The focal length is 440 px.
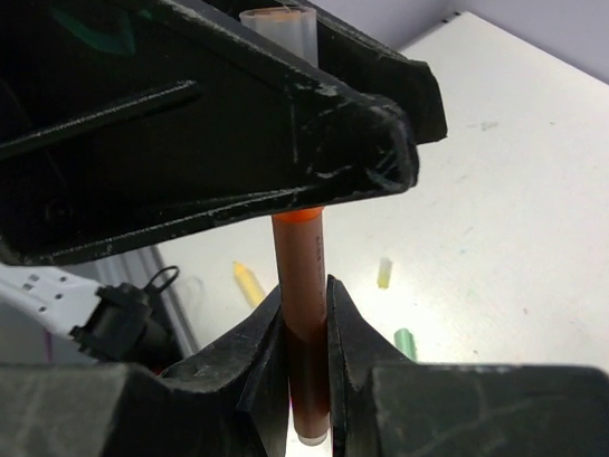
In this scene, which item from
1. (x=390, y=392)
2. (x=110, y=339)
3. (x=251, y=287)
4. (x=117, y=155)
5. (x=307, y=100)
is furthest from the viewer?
(x=251, y=287)

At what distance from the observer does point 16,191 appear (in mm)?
90

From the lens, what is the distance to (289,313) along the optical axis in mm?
107

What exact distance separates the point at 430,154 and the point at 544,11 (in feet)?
0.94

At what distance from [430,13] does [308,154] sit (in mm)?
903

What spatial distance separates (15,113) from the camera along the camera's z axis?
0.09 meters

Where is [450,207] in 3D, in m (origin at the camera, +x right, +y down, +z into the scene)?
(0.200, -0.029, 0.592)

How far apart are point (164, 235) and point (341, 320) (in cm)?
4.5

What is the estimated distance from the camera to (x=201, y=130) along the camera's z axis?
75 mm

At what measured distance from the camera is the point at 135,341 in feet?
1.70

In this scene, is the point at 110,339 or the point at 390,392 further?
the point at 110,339

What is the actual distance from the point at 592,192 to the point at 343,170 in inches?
23.46

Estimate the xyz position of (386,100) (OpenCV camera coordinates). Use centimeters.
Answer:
(1.2, -2.0, 6.7)

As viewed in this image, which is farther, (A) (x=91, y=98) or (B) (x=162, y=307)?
(B) (x=162, y=307)

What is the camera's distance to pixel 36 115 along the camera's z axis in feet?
0.29

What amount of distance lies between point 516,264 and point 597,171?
0.18m

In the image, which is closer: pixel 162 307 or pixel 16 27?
pixel 16 27

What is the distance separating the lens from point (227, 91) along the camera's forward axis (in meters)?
0.07

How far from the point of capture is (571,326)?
46.4 cm

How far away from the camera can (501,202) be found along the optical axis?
22.56 inches

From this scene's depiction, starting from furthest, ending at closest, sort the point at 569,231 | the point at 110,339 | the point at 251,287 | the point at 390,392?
the point at 251,287 → the point at 569,231 → the point at 110,339 → the point at 390,392

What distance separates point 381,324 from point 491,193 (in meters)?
0.23

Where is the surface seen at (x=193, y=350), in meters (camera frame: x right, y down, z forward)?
(-0.148, 0.163, 0.594)
